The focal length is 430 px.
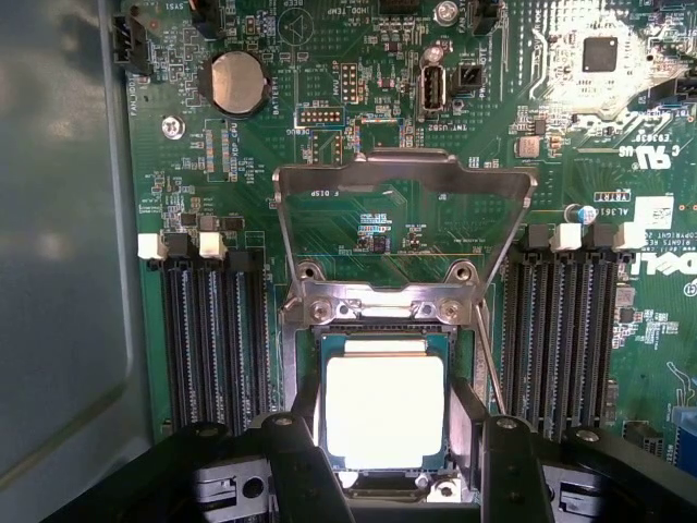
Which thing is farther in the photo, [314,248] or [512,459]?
[314,248]

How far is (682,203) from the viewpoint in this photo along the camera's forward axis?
14.8cm

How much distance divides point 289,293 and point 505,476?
3.78 inches

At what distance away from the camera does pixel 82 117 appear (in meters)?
0.13

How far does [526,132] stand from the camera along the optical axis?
0.15 m

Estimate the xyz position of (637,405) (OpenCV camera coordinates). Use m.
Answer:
(0.109, 0.052, 0.159)

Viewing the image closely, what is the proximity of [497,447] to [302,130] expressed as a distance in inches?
4.48

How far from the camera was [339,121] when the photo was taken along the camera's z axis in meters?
0.15

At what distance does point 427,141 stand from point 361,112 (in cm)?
2.5

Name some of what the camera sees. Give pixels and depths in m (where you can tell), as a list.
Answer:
- cpu cover [405,166]
- motherboard [328,65]: 0.145 m

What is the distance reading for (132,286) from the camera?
0.506 ft

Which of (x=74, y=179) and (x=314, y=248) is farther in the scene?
(x=314, y=248)

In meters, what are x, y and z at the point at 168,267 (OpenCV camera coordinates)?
(-0.060, 0.000, 0.143)

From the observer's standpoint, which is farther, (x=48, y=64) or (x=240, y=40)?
(x=240, y=40)

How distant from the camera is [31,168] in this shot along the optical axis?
0.11 metres

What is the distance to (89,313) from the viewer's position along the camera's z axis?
0.441 ft

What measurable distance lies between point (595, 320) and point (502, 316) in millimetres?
32

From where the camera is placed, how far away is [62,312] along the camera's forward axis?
0.12 meters
